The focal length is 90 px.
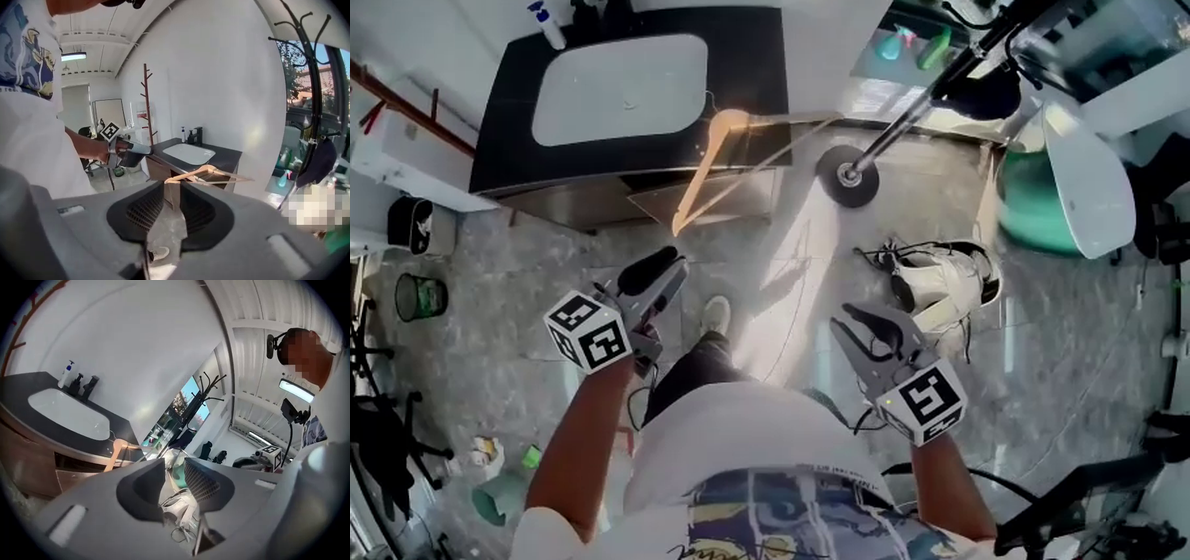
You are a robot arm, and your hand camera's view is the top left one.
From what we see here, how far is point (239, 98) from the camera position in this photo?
1.902 feet

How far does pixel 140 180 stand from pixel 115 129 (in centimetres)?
144.3

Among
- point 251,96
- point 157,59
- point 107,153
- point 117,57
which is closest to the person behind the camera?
point 107,153

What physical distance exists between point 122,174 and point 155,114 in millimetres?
1327

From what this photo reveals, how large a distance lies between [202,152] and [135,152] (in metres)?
0.580

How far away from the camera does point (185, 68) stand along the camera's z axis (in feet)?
2.682

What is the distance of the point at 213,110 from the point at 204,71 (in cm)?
37.2

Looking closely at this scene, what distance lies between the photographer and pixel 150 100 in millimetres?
1422

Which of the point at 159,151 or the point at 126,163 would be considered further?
the point at 159,151

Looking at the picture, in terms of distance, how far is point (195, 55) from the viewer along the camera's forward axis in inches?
27.41

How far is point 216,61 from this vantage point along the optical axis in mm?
589

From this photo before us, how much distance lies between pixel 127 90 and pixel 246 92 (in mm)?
2707

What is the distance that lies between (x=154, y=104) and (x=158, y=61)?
0.659 m

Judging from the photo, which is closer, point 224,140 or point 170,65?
point 224,140

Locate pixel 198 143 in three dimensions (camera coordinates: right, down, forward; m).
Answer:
(0.235, 0.034, 0.898)

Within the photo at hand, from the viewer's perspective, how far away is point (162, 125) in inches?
53.52

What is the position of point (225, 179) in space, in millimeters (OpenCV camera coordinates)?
(258, 203, 417)

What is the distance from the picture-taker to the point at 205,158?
643 mm

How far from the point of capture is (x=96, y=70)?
210.0 centimetres

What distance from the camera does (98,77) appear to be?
233.3 centimetres

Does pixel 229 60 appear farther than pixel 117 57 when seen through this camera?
No

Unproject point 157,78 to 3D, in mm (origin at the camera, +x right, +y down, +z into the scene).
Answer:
(-265, -910, 1176)

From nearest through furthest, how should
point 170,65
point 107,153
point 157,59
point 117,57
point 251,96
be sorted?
point 107,153 < point 251,96 < point 170,65 < point 157,59 < point 117,57
